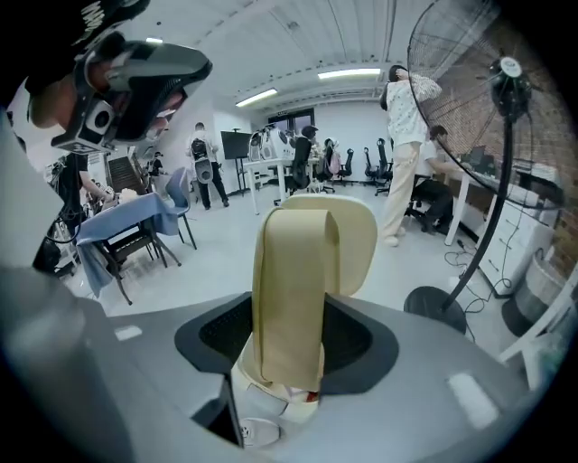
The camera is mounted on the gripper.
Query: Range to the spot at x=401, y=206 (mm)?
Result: Approximately 952 mm.
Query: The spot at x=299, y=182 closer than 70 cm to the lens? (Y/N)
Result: N.
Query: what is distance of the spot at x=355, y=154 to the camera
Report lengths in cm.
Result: Approximately 371.9 cm.
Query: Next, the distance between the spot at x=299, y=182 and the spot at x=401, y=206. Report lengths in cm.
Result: Approximately 128.8 cm.
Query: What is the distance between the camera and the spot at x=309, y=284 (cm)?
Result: Approximately 8.4 cm.
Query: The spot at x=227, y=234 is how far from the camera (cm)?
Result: Approximately 151.9 cm.
